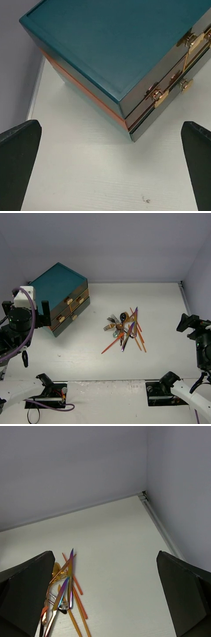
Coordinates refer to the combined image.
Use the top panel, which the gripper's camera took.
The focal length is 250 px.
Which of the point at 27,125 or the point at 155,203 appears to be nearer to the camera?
the point at 27,125

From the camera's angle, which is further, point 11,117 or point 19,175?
point 11,117

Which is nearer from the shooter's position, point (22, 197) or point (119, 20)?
point (22, 197)

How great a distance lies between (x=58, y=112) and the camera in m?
0.602

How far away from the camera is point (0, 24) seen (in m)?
0.538

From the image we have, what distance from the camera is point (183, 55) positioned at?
403 mm

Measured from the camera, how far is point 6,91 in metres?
0.574

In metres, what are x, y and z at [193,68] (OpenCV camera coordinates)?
(0.182, -0.077, 0.502)

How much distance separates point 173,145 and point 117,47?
0.870ft

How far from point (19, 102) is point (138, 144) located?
31.0 cm

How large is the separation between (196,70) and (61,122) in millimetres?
335

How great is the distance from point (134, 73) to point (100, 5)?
0.140 metres

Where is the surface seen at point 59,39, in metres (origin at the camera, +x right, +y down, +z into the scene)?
(-0.070, -0.102, 0.383)

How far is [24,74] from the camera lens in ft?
2.109

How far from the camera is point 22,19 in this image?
1.341 feet

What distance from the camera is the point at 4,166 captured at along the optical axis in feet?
0.353

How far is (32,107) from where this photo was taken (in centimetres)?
62.1

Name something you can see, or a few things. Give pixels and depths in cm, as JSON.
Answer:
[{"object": "chest", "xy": [135, 12], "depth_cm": 37.7}]
